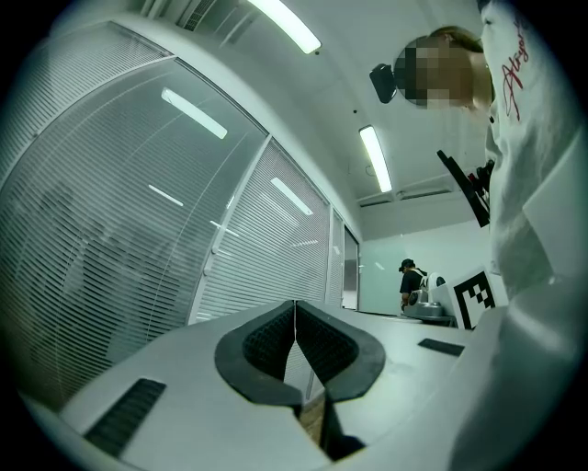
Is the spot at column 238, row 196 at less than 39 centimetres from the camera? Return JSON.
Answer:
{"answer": false}
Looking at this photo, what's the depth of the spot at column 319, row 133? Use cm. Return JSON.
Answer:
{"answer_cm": 225.5}
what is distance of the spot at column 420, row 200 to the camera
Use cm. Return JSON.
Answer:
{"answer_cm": 269.2}
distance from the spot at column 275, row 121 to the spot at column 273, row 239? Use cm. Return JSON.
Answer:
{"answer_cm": 126.6}
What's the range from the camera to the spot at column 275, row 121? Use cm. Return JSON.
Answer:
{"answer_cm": 122.8}
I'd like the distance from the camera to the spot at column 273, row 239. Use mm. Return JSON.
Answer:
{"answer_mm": 950}
